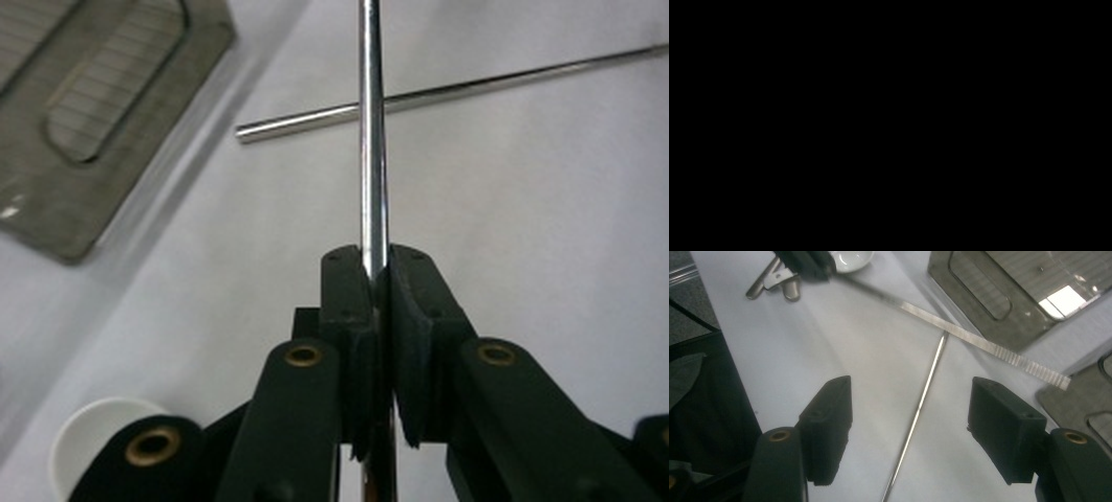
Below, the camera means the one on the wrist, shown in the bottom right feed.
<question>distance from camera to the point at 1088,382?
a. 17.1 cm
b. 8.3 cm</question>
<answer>a.</answer>
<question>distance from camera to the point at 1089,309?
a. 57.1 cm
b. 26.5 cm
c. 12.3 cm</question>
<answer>b.</answer>
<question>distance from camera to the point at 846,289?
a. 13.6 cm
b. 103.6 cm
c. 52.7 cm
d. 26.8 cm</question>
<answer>d.</answer>
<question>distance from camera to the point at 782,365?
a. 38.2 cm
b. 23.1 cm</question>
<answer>b.</answer>
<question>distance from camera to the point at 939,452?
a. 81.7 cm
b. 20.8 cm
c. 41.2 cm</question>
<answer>b.</answer>
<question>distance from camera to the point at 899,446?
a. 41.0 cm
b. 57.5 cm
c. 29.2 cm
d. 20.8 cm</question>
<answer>d.</answer>
